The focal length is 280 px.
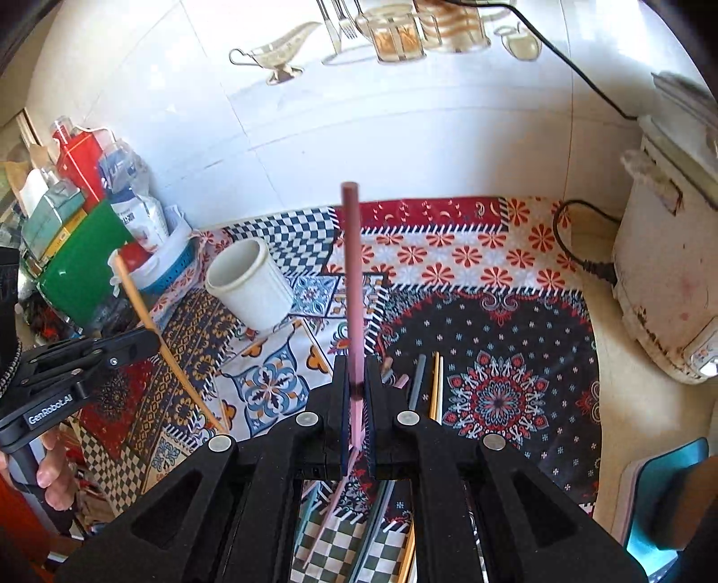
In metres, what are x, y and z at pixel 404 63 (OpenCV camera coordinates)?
(0.058, -0.256, 0.220)

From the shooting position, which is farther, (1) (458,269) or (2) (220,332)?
(2) (220,332)

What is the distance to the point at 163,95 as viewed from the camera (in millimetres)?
285

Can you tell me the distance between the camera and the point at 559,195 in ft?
0.918

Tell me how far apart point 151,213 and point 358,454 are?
50.2 cm

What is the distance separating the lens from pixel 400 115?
0.277 metres

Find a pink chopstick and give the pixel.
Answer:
(351, 269)

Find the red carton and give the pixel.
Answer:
(81,157)

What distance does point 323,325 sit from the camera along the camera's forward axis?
33.1 cm

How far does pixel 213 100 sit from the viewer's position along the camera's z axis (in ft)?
0.971

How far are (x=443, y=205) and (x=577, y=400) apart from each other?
0.292 m

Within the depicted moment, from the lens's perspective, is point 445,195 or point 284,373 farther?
point 445,195

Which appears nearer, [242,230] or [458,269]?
[458,269]

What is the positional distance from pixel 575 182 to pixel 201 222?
0.687 meters

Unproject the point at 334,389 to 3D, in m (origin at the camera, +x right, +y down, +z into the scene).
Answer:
(-0.006, 0.032, 0.092)

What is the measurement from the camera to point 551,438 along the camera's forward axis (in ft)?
0.574

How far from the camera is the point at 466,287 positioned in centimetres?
30.5

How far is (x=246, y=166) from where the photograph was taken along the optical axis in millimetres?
393

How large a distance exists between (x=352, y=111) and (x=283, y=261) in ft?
0.826
